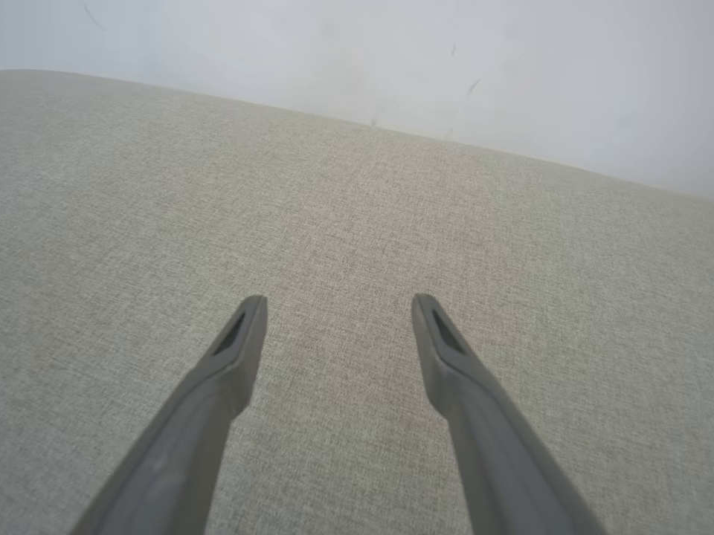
pixel (345, 414) distance from viewpoint - 14 cm
measured depth of pixel (633, 475) - 14 cm
estimated depth of pixel (117, 50) - 53 cm
pixel (207, 133) observed depth - 29 cm
pixel (191, 462) distance from lens - 6 cm
which farther pixel (355, 119) or pixel (431, 510) - Pixel (355, 119)
3D dist pixel (117, 50) to pixel (191, 462) - 68 cm
